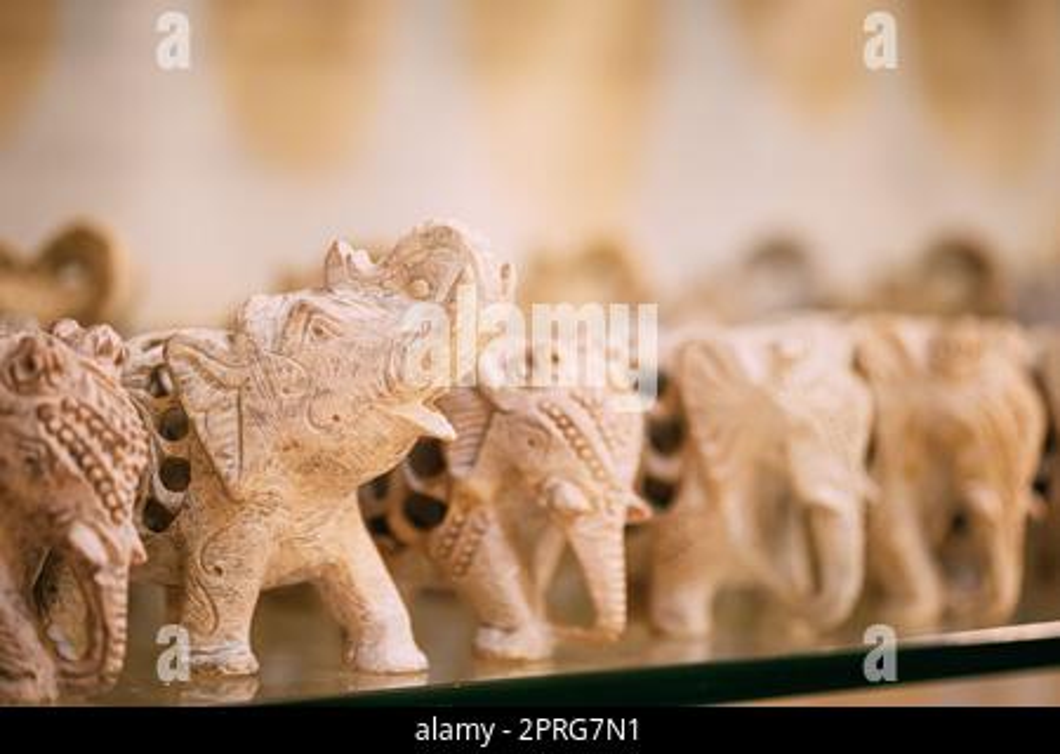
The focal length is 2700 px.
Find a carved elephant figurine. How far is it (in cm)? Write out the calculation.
Pixel: (300, 441)
Edge pixels: (191, 663), (427, 225)
Apparent size = √((427 - 191)² + (663 - 225)²) = 498 px
True size ≈ 9.5 cm
Distance = focal length · true size / apparent size = 2700 · 9.5 / 498 = 51.5 cm
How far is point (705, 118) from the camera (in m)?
0.758
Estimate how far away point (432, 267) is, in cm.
51.5
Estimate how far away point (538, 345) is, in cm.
55.6
